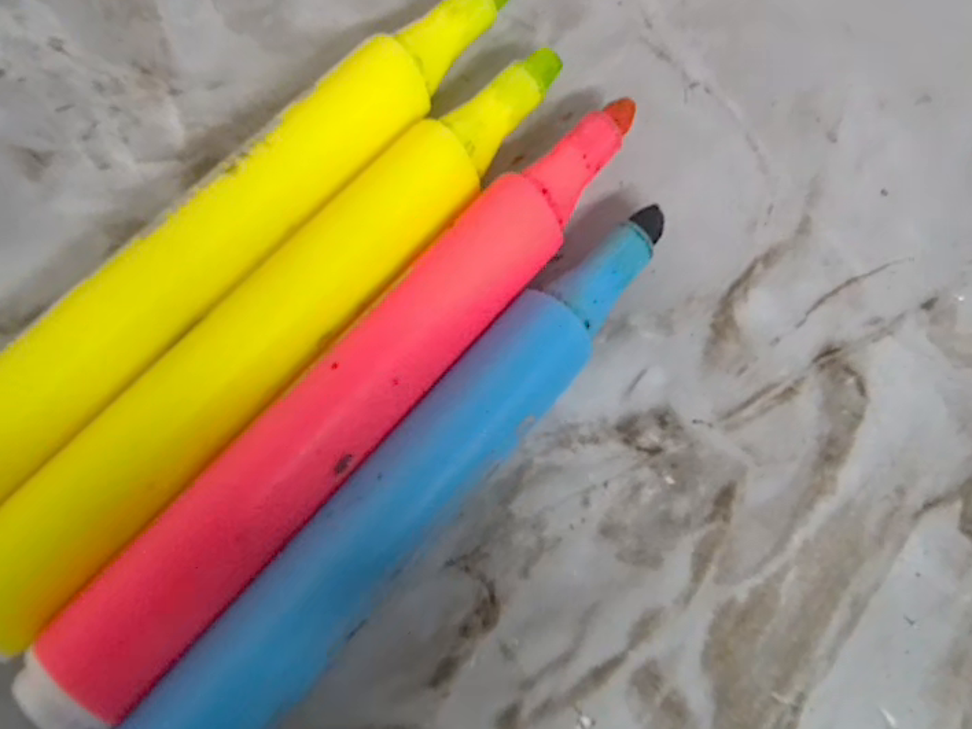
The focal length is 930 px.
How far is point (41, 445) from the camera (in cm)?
12.6
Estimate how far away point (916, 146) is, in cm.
17.6
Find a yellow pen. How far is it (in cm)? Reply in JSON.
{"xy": [13, 573], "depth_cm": 12.1}
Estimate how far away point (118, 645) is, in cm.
12.1
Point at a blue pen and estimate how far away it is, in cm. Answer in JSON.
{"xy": [250, 669], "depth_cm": 12.4}
